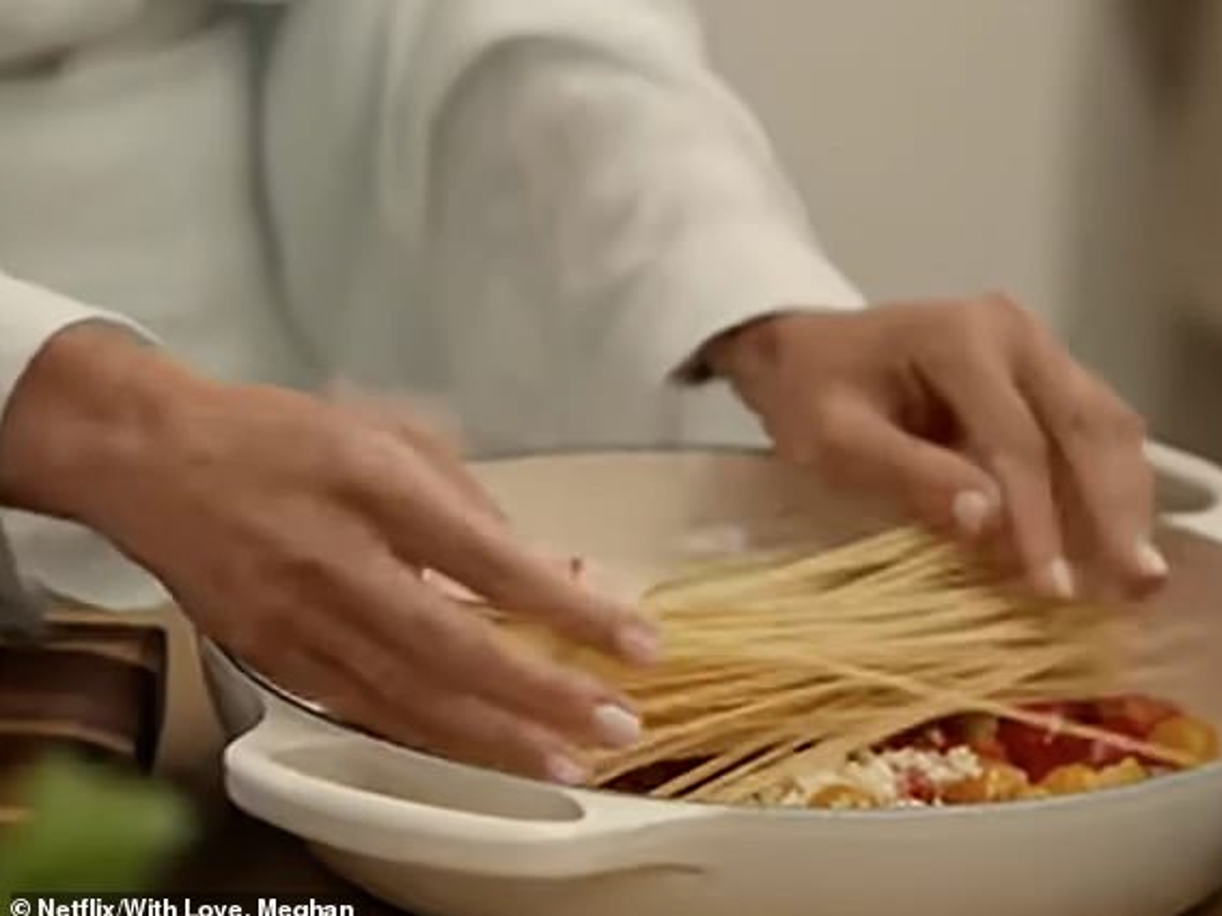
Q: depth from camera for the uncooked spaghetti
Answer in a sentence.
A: The range from the camera to the uncooked spaghetti is 1.24 m.
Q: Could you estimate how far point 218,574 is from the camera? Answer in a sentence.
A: Relative to the camera, point 218,574 sits at a depth of 1.21 m.
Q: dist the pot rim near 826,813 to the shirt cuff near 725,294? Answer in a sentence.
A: The Euclidean distance from the pot rim near 826,813 to the shirt cuff near 725,294 measures 0.36 m.
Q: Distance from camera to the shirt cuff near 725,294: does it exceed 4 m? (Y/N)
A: N.
